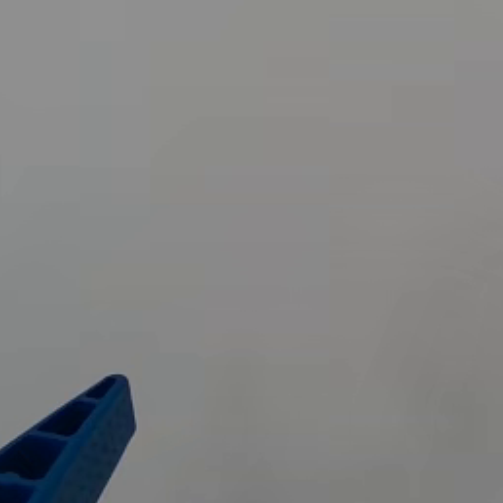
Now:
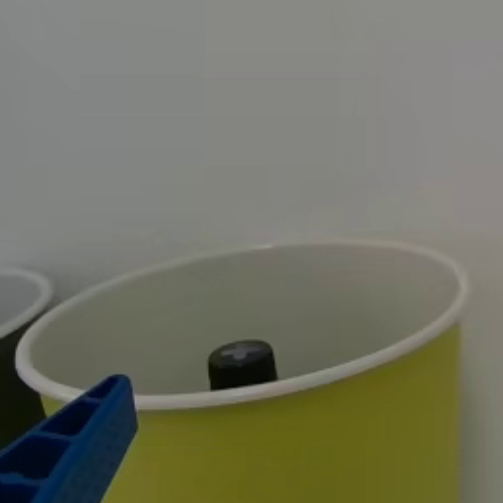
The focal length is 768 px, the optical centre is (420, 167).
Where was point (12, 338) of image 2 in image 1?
out of view
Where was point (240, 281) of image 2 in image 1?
out of view
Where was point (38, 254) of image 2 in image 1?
out of view
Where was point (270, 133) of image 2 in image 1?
out of view
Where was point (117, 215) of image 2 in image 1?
out of view
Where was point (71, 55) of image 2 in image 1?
out of view
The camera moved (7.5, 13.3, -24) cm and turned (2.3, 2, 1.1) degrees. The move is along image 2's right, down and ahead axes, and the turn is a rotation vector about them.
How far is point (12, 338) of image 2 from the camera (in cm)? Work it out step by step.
Match in image 1: out of view, so can't triangulate
Depth by eye: about 36.7 cm
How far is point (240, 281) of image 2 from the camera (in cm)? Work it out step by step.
Match in image 1: out of view, so can't triangulate
Depth by eye: about 45.8 cm
